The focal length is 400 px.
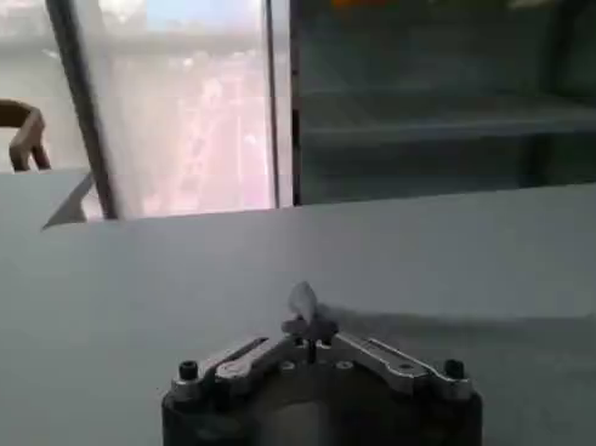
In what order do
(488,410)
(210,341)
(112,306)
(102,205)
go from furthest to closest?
(102,205) > (112,306) > (210,341) > (488,410)

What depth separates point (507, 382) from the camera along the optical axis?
26.6 centimetres

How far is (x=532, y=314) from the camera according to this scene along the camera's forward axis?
0.323 metres

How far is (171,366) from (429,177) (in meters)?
1.380

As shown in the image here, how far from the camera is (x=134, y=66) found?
141.1 cm

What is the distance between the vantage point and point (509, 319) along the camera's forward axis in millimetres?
318

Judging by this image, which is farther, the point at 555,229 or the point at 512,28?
the point at 512,28

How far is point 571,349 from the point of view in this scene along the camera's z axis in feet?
0.950

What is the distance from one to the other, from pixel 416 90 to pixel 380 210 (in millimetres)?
1011

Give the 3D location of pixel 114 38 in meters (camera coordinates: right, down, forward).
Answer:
(-0.635, -0.640, 1.362)

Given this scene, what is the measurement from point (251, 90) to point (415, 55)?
0.580 meters

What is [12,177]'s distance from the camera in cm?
59.7

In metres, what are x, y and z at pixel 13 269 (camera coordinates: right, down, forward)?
(-0.283, 0.047, 0.386)

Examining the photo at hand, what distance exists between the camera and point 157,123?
1.508m

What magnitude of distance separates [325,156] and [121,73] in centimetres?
79.2

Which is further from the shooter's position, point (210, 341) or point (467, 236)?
point (467, 236)

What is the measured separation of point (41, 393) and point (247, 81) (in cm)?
136.4

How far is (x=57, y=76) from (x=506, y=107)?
4.914 feet

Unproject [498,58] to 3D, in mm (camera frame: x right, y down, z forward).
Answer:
(663, -545, 1350)

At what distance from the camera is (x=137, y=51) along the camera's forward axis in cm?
138.9

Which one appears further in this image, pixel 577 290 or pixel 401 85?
pixel 401 85

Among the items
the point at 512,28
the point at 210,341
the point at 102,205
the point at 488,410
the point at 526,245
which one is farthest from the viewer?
the point at 102,205

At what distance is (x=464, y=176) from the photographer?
1.525 meters
